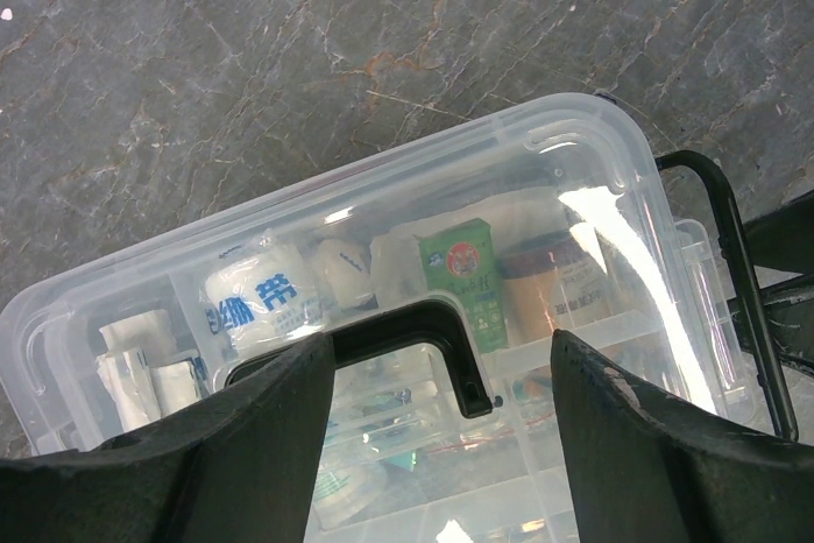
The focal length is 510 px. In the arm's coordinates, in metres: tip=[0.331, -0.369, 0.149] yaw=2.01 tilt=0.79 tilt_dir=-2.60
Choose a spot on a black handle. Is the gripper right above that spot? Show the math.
Black handle: at (419, 323)
Where the gripper would land: (440, 344)
Error right in the picture ≈ -0.006 m
Error up in the picture ≈ 0.007 m
Picture right, in the arm's axes = (cos(yaw), sin(yaw)) = (cos(2.01), sin(2.01)) = (-0.425, 0.905)
Picture up, in the arm's axes = (-sin(yaw), cos(yaw)) = (-0.905, -0.425)
Move = error right * picture right + error up * picture up = -0.006 * (-0.425, 0.905) + 0.007 * (-0.905, -0.425) = (-0.004, -0.008) m
Goal = tip + move = (0.331, -0.369) + (-0.004, -0.008) = (0.327, -0.377) m
Distance to move = sqrt((-0.004)^2 + (-0.008)^2) = 0.009 m
Lined up (within 0.02 m)? 0.009 < 0.02, so yes
